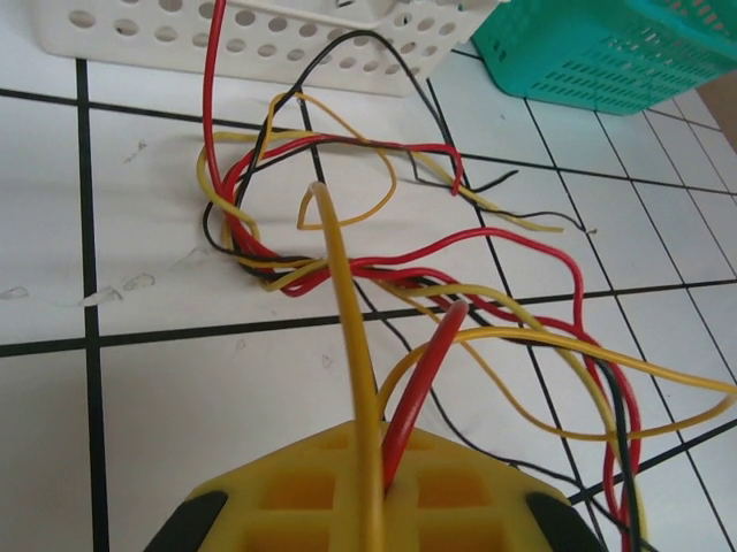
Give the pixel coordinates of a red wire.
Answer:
(428, 368)

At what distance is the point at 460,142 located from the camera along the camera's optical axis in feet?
0.958

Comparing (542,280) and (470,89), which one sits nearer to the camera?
(542,280)

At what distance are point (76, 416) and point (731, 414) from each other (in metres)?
0.383

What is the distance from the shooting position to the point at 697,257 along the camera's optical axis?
38.7 cm

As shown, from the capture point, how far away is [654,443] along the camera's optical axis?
25.8cm

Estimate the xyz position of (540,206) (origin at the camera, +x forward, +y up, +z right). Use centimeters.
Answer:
(30.5, 4.8, 11.7)

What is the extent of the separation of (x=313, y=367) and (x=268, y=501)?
11.5 centimetres

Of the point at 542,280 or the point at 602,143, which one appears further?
the point at 602,143

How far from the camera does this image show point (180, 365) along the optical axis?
157 millimetres

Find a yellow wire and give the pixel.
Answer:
(342,299)

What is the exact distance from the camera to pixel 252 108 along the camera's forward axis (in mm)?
221

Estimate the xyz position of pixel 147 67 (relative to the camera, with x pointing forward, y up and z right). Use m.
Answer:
(0.202, 0.095, -0.098)

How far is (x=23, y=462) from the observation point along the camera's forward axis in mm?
127

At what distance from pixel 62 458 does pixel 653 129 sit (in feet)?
1.799

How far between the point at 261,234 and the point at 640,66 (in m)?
0.313

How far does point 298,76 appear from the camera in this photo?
9.21 inches

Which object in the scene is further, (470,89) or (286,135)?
(470,89)

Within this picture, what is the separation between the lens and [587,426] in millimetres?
239
